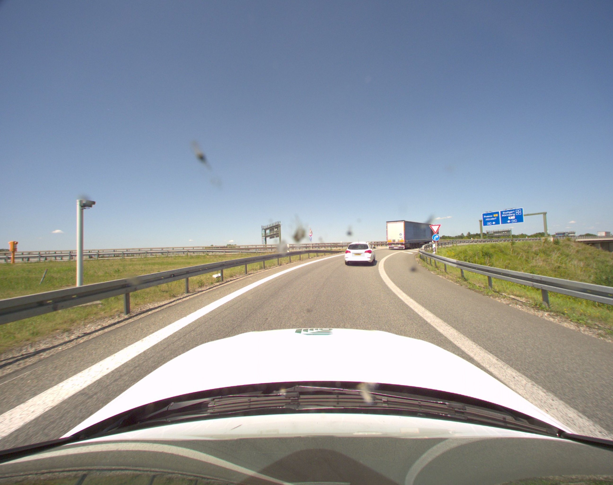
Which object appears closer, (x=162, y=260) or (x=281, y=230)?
(x=162, y=260)

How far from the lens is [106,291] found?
4.29 meters

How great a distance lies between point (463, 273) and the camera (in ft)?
33.4

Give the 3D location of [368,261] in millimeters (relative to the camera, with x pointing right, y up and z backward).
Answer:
(3373, -1173, -13362)

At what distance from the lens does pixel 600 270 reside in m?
26.3

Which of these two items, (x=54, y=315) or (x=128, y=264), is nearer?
(x=54, y=315)

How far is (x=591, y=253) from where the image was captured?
50.7m

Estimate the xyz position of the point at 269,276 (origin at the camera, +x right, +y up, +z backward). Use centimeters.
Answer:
(-172, -143, -951)

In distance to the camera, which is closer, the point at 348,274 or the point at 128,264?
the point at 348,274

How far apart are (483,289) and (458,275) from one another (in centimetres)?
273

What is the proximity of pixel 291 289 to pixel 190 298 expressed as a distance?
2788 millimetres

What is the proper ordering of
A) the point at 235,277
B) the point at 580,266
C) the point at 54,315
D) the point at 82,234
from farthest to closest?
the point at 580,266
the point at 235,277
the point at 82,234
the point at 54,315

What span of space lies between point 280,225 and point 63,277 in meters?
69.3

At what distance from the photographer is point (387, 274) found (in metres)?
10.4

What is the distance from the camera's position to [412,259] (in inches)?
691

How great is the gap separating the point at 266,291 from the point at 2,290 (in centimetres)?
898

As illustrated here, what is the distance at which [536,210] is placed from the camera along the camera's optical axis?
61.7m

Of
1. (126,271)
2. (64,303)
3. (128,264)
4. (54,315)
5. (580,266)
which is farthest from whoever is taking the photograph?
(580,266)

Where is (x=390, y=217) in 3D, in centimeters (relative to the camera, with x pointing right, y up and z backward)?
(1115, 319, -3204)

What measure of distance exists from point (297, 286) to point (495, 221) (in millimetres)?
83609

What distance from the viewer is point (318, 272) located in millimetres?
10725

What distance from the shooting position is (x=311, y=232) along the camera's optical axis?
105ft

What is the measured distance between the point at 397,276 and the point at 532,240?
68.7 meters
